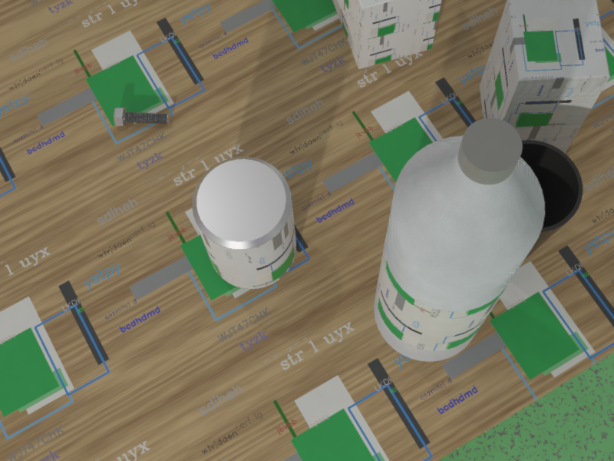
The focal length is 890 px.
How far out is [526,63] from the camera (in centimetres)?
65.6

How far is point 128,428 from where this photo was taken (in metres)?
0.706

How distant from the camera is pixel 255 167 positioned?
2.172 feet

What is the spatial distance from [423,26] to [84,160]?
1.057 feet

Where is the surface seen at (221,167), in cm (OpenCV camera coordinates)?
(-6.4, -4.7, 66.3)

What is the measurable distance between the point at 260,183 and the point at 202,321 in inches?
5.71

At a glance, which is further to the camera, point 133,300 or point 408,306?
point 133,300

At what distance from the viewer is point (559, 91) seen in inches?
26.40

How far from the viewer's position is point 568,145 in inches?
29.93

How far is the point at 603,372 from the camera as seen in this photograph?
4.325 feet

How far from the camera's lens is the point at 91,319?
738 mm

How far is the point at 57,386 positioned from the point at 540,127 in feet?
1.466

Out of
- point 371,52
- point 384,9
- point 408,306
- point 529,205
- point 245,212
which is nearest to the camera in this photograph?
point 529,205

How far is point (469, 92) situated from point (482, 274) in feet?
1.119

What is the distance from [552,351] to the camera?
72.0 centimetres

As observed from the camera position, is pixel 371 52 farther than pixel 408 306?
Yes

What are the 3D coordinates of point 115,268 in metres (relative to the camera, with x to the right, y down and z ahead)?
(-0.163, 0.032, 0.753)
